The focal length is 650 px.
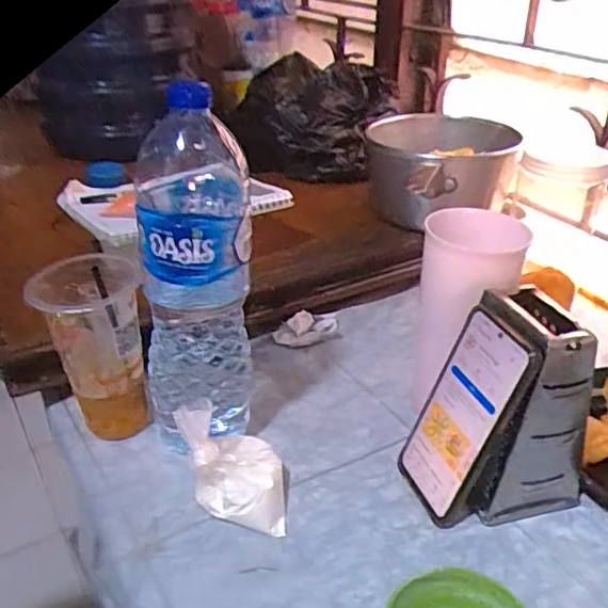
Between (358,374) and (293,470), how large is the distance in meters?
0.155

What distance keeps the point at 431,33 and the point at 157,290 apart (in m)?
0.757

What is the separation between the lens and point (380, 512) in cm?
53.1

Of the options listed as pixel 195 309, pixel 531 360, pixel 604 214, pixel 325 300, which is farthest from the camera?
pixel 604 214

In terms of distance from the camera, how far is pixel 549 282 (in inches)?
30.09

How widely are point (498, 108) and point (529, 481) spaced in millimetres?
679

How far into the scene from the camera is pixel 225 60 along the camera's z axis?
1419mm

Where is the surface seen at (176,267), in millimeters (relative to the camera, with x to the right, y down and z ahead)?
(-95, -27, 483)

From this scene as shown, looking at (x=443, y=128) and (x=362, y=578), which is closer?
(x=362, y=578)

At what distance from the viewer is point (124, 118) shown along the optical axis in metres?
1.020

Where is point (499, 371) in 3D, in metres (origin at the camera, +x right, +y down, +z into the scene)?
(0.147, 0.051, 0.485)

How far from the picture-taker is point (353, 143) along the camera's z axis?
0.982 metres

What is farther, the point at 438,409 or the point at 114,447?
the point at 114,447

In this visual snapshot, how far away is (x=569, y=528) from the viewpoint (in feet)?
1.703

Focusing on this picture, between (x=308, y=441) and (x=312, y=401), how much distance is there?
0.057 meters

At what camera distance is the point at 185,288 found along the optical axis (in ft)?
1.630

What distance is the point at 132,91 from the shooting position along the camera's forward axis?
955mm

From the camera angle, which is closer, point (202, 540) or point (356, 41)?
point (202, 540)

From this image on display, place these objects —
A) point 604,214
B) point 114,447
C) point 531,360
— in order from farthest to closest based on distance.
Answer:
point 604,214 > point 114,447 > point 531,360

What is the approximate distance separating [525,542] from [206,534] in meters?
0.249

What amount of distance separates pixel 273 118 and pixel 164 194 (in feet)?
1.481

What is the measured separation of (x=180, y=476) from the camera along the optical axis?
563 mm

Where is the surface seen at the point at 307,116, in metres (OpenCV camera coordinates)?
(0.006, -0.276, 0.955)
